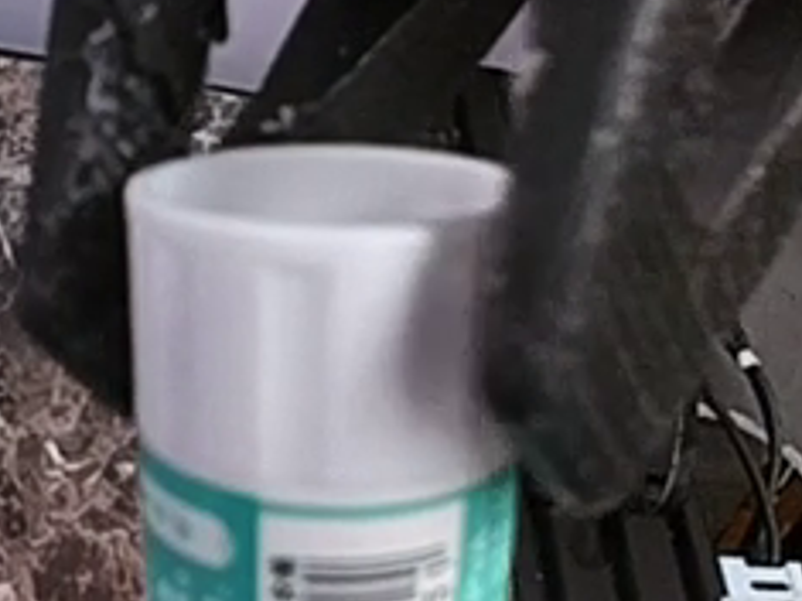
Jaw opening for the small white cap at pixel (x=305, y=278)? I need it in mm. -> Just about 18 millimetres.
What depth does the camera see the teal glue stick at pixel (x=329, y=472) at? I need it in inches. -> The camera is 2.3 inches from the teal glue stick at pixel (x=329, y=472).
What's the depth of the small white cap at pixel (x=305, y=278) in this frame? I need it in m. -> Depth: 0.056 metres.
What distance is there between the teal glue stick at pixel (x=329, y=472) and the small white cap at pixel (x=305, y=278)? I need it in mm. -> Straight line: 11 millimetres.
